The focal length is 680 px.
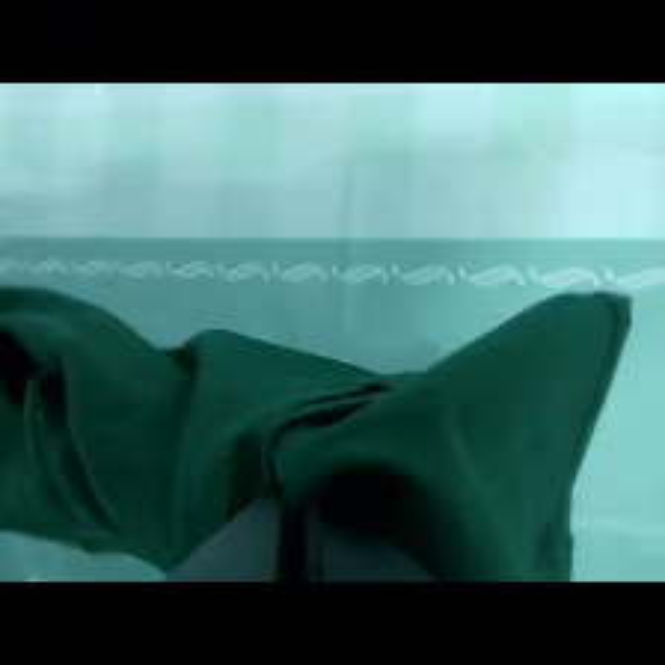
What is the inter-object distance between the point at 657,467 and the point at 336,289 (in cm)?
18.2

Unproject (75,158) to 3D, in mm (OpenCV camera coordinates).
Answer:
(-138, -137, 442)

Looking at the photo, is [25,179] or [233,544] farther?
[25,179]

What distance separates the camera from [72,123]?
444 millimetres

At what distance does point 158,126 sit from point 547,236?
0.787ft

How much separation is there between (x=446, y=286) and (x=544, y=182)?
7.0 cm

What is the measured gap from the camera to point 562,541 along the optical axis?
12.84 inches

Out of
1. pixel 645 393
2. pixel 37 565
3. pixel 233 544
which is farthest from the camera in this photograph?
pixel 37 565

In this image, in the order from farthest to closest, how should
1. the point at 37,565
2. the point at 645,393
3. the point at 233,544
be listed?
the point at 37,565 > the point at 645,393 > the point at 233,544

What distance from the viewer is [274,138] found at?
1.303 ft

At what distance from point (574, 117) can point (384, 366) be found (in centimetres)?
15.7

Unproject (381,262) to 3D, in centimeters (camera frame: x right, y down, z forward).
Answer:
(5.1, -5.9, 37.2)

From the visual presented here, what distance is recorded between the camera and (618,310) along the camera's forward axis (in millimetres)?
325

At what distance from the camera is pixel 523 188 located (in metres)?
0.348

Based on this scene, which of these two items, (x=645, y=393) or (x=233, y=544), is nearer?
(x=233, y=544)

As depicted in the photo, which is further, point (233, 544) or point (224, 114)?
point (224, 114)

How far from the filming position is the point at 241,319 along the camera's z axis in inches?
15.75

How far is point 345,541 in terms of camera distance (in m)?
0.149

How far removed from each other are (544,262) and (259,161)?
17.0 centimetres

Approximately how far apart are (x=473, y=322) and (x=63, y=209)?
10.70 inches

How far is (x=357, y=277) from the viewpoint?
0.377 m

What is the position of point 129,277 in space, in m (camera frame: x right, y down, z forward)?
(-0.100, -0.058, 0.427)

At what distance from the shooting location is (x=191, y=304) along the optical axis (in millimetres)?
411
